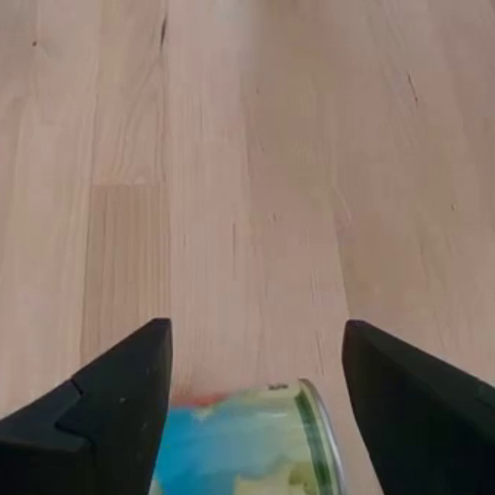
Along the gripper's own up/down axis, how far is the can located at (246, 454) from the gripper's pointing line?

Just 6.5 centimeters down.

if the hand moves 2 centimeters straight ahead, does it still fall short of the can located at (246, 454)
Write 1 for yes and 0 for no.

1

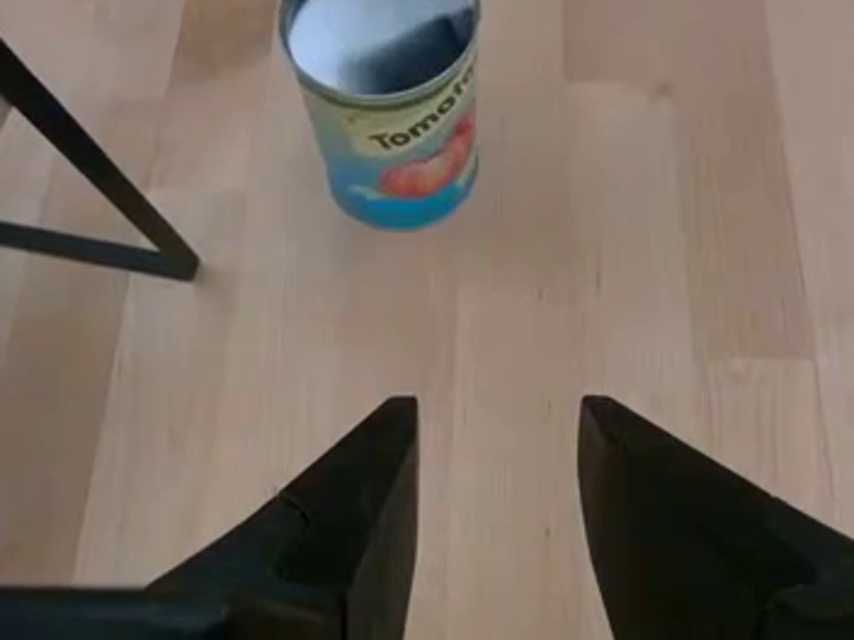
Along the gripper's own up/down axis, how far is the tomato can located at (384, 81) from the gripper's pointing line?

Just 3.2 centimeters up.

if the hand moves 11 centimeters straight ahead, does it still fall short of the tomato can located at (384, 81)
Write 1 for yes and 0 for no.

1

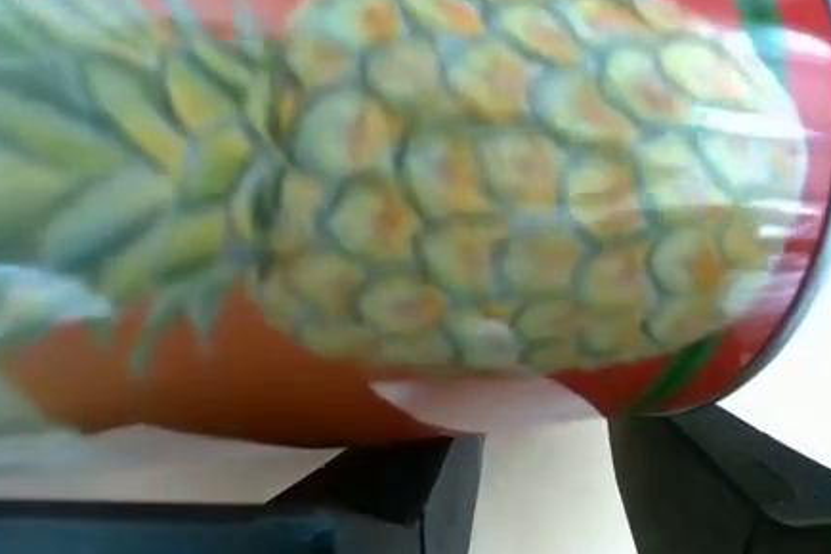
Along the gripper's own up/down axis, how far is the pineapple label located at (442, 169) from the gripper's pointing line?

Just 4.5 centimeters up.

